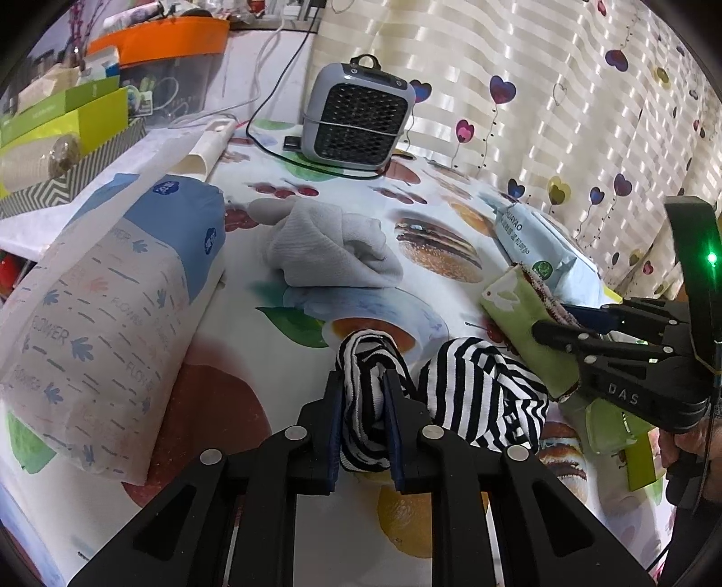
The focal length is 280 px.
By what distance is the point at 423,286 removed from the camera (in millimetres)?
208

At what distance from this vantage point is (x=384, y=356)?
0.410ft

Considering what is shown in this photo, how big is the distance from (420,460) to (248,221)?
0.665ft

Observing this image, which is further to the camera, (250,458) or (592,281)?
(592,281)

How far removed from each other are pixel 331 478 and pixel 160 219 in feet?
0.369

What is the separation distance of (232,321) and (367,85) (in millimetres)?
266

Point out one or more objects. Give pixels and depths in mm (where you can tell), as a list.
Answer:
- tabletop [280,352]: 141 mm
- curtain [563,90]
- green towel [518,311]: 188 mm
- striped cloth [478,398]: 135 mm

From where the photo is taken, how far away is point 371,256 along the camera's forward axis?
6.13 inches

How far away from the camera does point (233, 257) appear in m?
0.174

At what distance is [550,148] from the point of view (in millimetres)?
439

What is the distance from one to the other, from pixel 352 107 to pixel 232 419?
0.305 metres

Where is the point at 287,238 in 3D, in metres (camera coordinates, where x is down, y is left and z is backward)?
(-0.038, 0.040, -0.146)

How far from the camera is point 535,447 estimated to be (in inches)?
5.00

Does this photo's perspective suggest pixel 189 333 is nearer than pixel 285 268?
Yes

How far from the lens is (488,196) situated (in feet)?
1.444

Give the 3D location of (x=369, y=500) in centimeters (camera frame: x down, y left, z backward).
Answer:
(8.8, -0.4, -10.4)

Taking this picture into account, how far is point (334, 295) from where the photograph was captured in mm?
177
